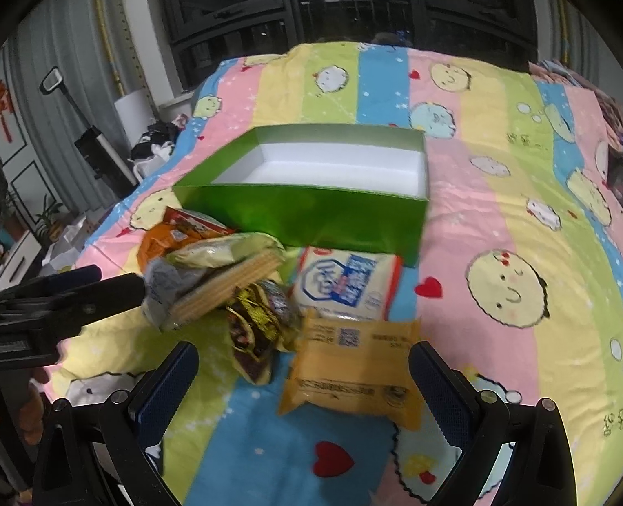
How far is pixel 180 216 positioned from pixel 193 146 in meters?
0.393

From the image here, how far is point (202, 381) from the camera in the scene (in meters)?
0.163

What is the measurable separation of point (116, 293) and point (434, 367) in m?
0.142

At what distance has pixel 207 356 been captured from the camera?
180mm

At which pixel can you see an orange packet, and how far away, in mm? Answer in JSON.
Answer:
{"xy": [159, 244], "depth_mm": 238}

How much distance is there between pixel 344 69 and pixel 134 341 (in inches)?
24.73

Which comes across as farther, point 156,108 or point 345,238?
point 156,108

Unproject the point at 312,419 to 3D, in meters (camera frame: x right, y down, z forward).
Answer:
(0.001, 0.108, 0.138)

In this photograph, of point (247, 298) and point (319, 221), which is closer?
point (247, 298)

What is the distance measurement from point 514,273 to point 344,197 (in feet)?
0.629

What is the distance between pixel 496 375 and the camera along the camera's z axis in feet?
0.438

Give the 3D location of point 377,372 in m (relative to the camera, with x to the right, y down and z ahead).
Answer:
(0.039, 0.070, 0.132)

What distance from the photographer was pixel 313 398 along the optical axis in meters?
0.130

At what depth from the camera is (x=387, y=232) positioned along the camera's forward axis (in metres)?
0.198

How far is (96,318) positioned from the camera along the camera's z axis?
81 millimetres

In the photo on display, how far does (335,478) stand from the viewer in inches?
4.18

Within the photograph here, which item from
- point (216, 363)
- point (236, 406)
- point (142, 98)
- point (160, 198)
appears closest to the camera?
point (236, 406)

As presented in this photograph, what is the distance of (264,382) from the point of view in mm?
158

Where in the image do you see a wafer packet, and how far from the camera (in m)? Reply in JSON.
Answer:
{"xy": [221, 285], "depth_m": 0.187}
